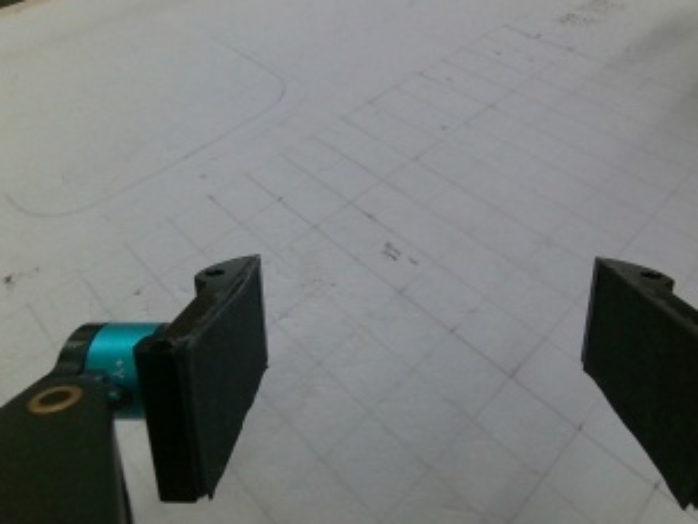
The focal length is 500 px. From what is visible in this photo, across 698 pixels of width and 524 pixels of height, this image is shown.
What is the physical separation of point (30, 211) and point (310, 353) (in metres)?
0.145

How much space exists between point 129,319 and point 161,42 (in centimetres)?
20.9

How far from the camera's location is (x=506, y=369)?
158mm

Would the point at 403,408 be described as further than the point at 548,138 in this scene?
No

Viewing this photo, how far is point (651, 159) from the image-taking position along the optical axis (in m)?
0.219

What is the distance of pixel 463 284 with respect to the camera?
0.591 ft

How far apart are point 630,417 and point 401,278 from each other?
0.107 metres

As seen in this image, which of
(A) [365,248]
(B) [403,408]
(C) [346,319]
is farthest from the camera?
(A) [365,248]

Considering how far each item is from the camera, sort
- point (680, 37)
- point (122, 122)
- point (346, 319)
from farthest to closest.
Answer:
point (680, 37)
point (122, 122)
point (346, 319)

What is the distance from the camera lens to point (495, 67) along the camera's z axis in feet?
0.906

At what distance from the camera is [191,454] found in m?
0.072

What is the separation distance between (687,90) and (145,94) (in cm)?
29.1

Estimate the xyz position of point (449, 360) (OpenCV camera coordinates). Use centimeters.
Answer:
(3.3, 3.2, 16.1)

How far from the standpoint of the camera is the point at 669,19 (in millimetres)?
302

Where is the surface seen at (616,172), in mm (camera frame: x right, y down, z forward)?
(120, -40, 215)

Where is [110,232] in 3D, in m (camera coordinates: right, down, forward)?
(-0.097, -0.012, 0.209)

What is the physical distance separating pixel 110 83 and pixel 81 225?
0.114 m

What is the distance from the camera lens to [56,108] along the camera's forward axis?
271 millimetres

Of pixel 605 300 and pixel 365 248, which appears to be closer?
pixel 605 300

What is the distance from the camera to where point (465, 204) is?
0.207 metres

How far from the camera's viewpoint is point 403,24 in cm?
31.5

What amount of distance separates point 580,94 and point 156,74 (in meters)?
0.234
